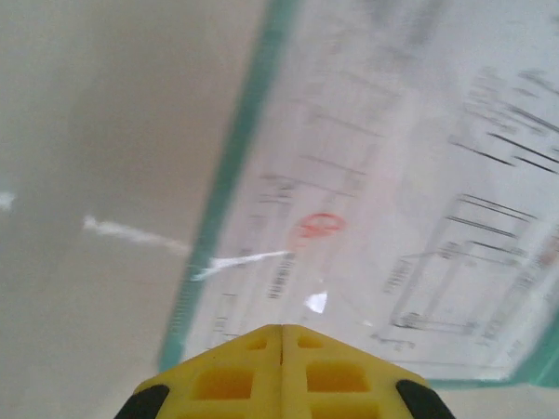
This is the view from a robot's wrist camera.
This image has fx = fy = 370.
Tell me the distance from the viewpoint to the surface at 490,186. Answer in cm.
Approx. 16.1 cm.
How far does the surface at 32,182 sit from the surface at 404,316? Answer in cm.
Approx. 16.5 cm.
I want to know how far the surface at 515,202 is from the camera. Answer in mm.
Approx. 170 mm.
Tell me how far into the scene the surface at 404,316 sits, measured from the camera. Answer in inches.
Approx. 7.1 in.
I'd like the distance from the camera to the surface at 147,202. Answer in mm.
Approx. 120 mm.
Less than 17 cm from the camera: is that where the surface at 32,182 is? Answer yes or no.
Yes.
